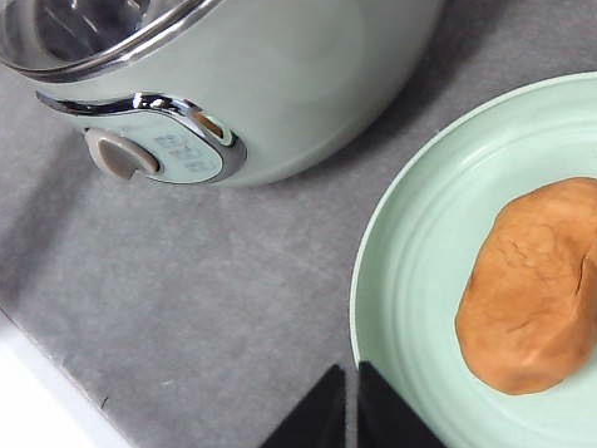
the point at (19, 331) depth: 44.6 cm
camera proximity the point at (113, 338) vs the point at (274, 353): the point at (274, 353)
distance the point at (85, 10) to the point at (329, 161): 18.5 cm
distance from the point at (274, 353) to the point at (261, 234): 7.7 cm
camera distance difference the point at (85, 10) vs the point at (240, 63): 12.5 cm
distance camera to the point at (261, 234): 35.7 cm
